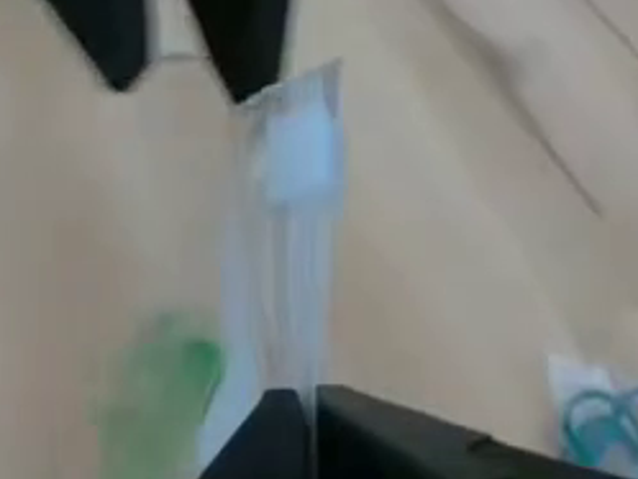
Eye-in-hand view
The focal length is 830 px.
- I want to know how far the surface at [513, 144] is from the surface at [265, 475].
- The direct distance between the surface at [513, 144] and the surface at [265, 475] works out to 310 millimetres.
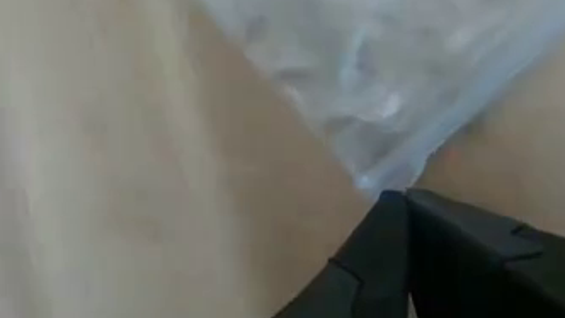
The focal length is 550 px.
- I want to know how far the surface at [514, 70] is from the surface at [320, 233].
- The direct distance between the surface at [514, 70] and the surface at [320, 233] works out to 46 millimetres.
